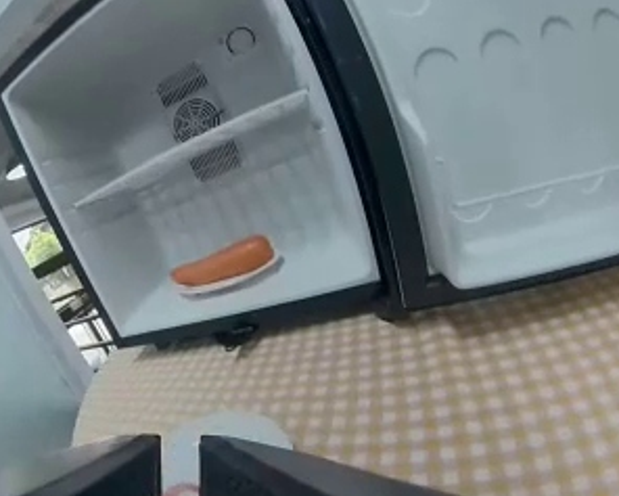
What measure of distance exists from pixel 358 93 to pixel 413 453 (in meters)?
0.279

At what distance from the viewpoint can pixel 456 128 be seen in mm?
265

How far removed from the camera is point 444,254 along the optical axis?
271mm

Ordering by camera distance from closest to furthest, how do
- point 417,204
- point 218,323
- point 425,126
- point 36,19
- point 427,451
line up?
point 427,451 → point 425,126 → point 417,204 → point 218,323 → point 36,19

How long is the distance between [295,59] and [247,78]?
19.8cm

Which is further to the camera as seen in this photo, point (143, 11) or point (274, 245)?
point (274, 245)

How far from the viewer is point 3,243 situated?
3.554ft

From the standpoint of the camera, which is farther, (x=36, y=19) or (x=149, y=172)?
(x=36, y=19)

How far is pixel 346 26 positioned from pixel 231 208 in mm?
378

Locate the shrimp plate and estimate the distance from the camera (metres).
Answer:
(231, 427), 0.271 metres

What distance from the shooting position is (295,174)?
547 mm

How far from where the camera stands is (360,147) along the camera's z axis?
29.8 centimetres

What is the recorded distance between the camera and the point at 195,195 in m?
0.558

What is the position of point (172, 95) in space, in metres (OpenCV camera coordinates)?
(-0.219, -0.277, 0.498)

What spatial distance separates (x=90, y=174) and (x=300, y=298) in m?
0.391

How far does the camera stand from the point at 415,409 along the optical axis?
0.256m

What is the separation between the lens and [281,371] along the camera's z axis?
1.138 ft

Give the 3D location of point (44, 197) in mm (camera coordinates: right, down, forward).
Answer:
(-362, -84, 339)
